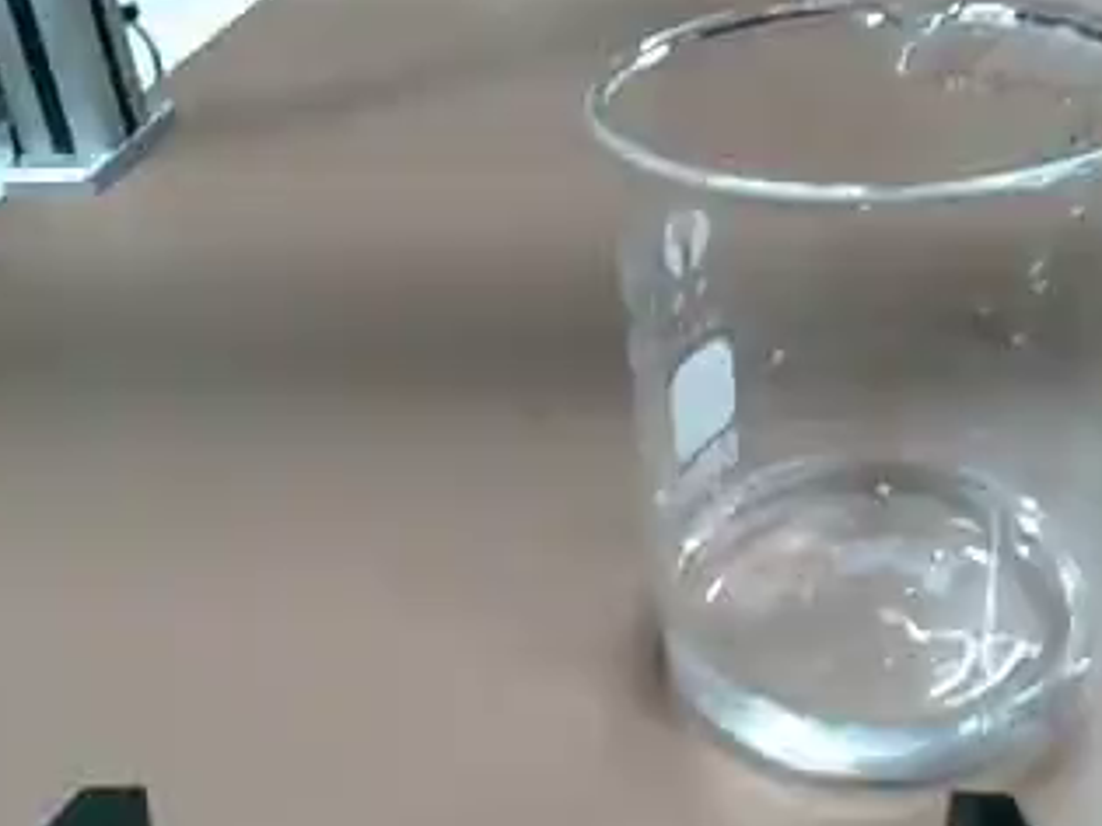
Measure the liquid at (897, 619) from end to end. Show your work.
True size ≈ 7.7 cm
Edges: (666, 619), (1075, 619)
Size in the image = 1075 - 666 = 409 px
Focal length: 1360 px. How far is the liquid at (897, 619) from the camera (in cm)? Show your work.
Depth = focal length × true size / size in the image = 1360 × 7.7 / 409 = 25.6 cm
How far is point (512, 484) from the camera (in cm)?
34.0
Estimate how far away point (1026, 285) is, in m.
0.22
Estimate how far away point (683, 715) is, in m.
0.27
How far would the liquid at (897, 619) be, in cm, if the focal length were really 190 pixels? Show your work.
Depth = focal length × true size / size in the image = 190 × 7.7 / 409 = 3.6 cm
